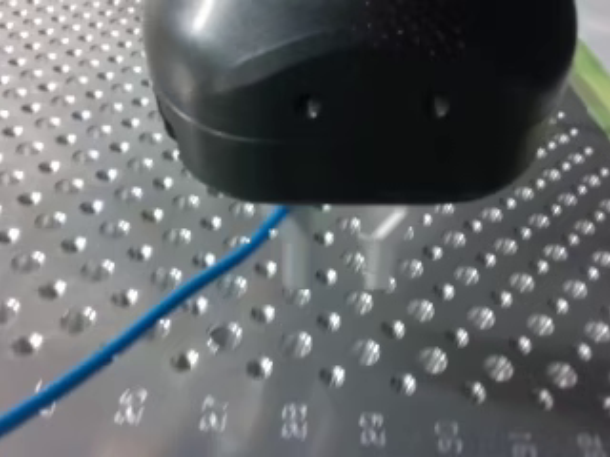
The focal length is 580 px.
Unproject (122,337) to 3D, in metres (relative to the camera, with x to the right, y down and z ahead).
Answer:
(-0.049, 0.029, 0.154)

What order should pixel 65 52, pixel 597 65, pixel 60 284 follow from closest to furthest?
1. pixel 60 284
2. pixel 65 52
3. pixel 597 65

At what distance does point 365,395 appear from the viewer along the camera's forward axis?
0.503 feet

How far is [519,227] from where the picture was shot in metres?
0.232

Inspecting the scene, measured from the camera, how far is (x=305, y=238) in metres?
0.202

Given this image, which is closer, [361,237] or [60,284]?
[60,284]

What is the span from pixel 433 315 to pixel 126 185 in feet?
0.379

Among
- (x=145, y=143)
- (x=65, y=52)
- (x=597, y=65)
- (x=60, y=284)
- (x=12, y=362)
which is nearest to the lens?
(x=12, y=362)

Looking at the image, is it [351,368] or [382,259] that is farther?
[382,259]

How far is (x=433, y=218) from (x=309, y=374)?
96 mm

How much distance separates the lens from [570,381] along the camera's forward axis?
0.171 meters

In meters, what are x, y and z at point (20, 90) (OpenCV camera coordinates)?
(-0.122, -0.059, 0.248)

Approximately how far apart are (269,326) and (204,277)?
27 mm

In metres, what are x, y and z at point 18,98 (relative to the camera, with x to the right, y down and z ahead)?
(-0.122, -0.055, 0.247)

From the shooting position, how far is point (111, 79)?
0.889 feet

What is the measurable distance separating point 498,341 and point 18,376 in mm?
135

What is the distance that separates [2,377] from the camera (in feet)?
0.453

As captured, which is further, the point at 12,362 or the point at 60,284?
the point at 60,284

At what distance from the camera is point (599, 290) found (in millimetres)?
209

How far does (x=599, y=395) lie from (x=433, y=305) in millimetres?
53

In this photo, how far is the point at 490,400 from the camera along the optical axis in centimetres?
15.9

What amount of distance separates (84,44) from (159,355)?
204 millimetres

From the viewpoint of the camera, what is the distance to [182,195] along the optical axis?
209mm
